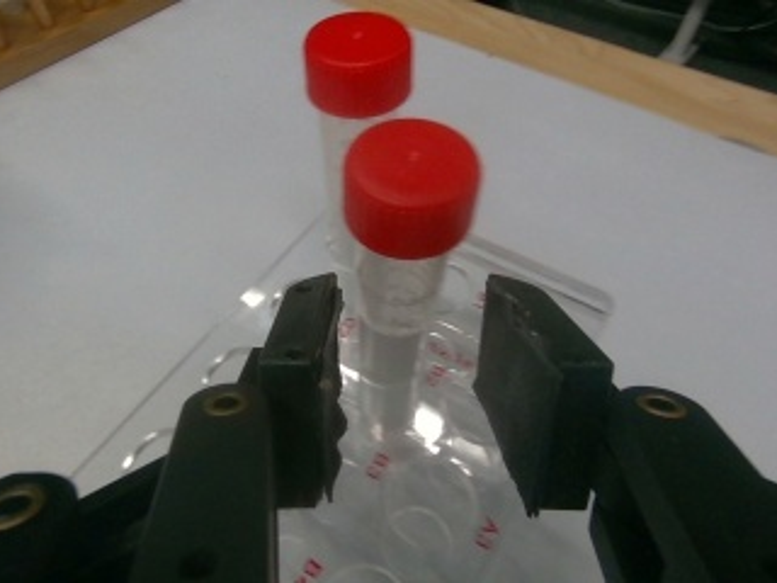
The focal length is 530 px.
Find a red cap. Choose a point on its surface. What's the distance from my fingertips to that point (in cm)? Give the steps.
Where the fingertips would meet: pixel (400, 321), depth ≈ 11.2 cm
Red cap: pixel (358, 49), depth ≈ 9.5 cm
Ahead = object depth − fingertip depth = 9.5 − 11.2 = -1.7 cm
Right of the fingertips ≈ -0.9 cm
Down from the fingertips ≈ -5.0 cm
Total distance = √(ahead² + right² + down²) = √((-1.7)² + (-0.9)² + (-5.0)²) = 5.4 cm
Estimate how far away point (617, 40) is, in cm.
150.3
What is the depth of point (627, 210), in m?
0.246
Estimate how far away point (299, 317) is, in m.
0.086
